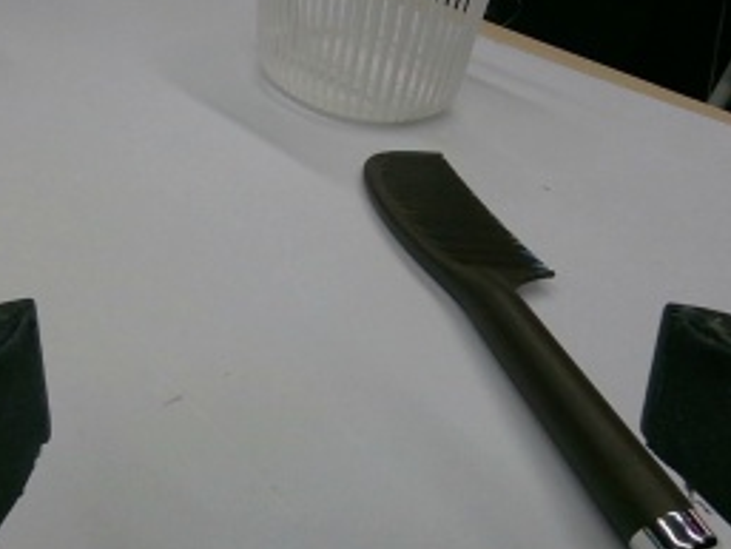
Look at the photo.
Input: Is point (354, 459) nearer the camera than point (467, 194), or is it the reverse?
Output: Point (354, 459).
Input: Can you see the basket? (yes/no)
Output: Yes.
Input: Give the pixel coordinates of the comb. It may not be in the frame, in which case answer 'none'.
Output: (516, 334)
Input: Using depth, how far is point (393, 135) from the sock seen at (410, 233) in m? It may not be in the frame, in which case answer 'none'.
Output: none
